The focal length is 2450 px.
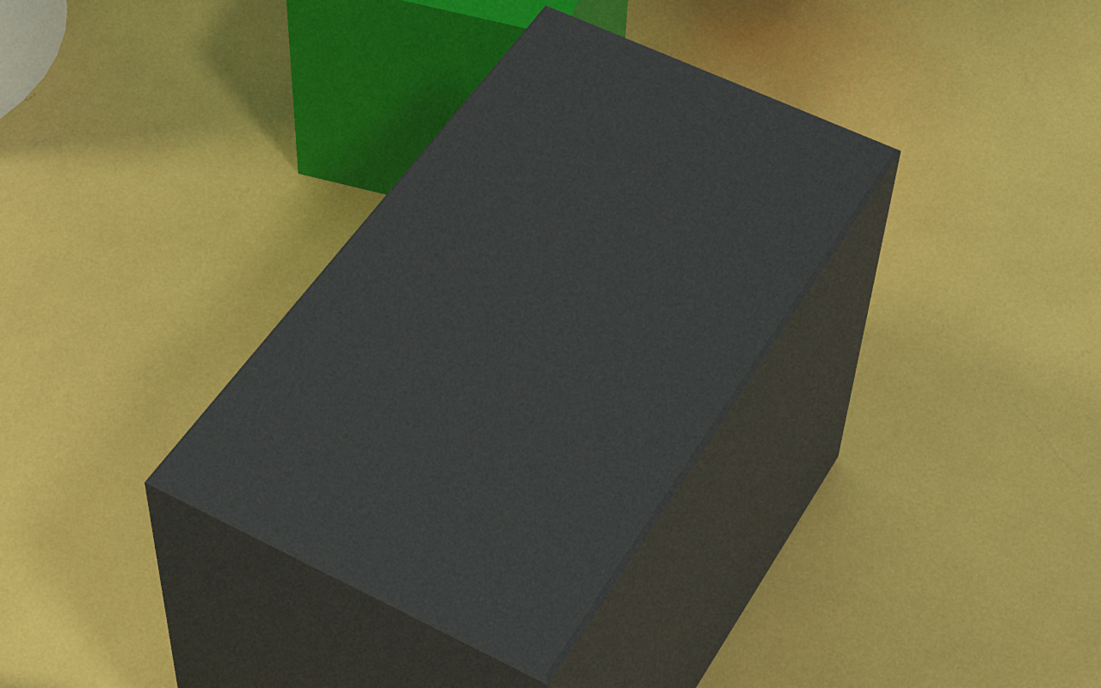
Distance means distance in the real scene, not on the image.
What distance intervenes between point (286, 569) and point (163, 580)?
32 millimetres

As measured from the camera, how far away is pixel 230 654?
38.3 centimetres

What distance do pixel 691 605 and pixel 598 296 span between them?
5.7cm

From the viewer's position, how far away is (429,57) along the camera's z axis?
0.48 m

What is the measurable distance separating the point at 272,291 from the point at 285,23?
0.257ft

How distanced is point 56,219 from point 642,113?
0.15 metres

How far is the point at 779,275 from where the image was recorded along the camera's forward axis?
0.39 meters

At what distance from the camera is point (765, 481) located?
1.367 feet

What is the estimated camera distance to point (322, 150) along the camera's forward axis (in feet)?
1.66

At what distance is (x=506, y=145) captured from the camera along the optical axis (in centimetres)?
40.2

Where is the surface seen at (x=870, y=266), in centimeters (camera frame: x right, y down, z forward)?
(5.5, -1.3, 42.2)

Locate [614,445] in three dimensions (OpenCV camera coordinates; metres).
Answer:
(0.010, 0.015, 0.364)

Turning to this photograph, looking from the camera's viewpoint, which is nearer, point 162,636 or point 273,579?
point 273,579

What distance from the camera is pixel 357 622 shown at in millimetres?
354

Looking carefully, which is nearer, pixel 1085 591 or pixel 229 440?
pixel 229 440

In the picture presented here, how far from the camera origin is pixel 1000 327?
0.49 meters
